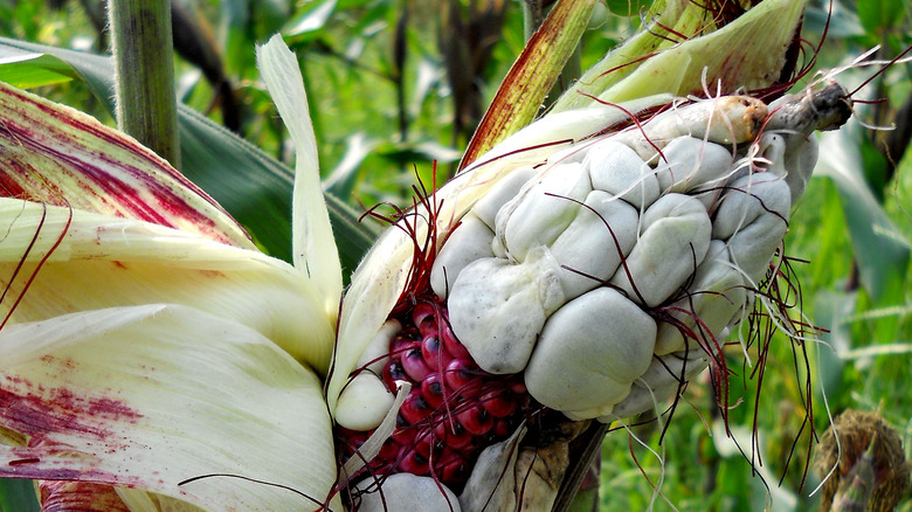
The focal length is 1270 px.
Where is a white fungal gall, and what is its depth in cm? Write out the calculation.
Location: (699, 124)
Endpoints: (617, 139), (767, 111)
Span in the image = √((767 − 617)² + (139 − 111)²) = 153 px
Real span ≈ 4.2 cm
Depth = focal length × real span ÷ span in the image = 1270 × 4.2 ÷ 153 = 34.9 cm
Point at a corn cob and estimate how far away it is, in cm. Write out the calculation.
Location: (582, 283)
Endpoints: (340, 458), (842, 90)
Span in the image = √((842 − 340)² + (458 − 90)²) = 622 px
Real span ≈ 17.0 cm
Depth = focal length × real span ÷ span in the image = 1270 × 17.0 ÷ 622 = 34.7 cm
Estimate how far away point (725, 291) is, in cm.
34.2
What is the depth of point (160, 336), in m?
0.35
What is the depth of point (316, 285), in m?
0.39
